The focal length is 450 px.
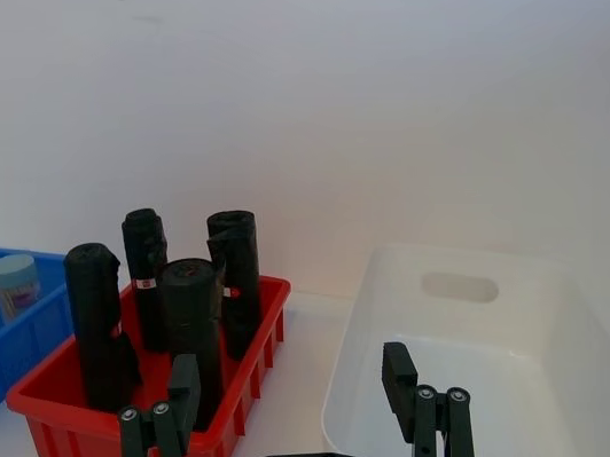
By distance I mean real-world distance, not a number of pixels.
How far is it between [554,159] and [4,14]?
70.2cm

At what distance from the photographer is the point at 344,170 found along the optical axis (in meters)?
0.55

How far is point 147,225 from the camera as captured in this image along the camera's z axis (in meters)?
0.44

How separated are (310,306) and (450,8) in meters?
0.38

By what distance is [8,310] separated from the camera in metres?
0.51

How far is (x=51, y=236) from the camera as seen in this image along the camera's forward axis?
69.9 cm

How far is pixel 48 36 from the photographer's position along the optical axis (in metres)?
0.57

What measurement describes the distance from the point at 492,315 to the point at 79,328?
40.8 cm

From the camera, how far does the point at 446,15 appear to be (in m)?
0.46

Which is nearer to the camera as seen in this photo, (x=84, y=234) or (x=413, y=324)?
(x=413, y=324)

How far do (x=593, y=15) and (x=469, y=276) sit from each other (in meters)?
0.28

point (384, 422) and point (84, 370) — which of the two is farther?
point (384, 422)

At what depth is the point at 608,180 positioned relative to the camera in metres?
0.48

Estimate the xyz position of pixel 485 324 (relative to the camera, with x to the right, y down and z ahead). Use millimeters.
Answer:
(195, 104, 499)

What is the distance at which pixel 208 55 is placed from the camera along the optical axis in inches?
21.03

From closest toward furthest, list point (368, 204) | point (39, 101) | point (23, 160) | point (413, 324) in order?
point (413, 324) → point (368, 204) → point (39, 101) → point (23, 160)

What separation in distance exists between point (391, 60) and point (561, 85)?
0.559ft

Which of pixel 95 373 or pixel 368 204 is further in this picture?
pixel 368 204

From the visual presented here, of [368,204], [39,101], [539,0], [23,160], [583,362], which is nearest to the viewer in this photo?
[583,362]

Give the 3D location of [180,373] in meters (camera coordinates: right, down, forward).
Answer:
(-0.042, 0.050, 0.152)

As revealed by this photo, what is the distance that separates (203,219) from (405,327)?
30.1 cm

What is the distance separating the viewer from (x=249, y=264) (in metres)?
0.44

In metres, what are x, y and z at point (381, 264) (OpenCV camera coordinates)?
(0.082, 0.039, 0.497)
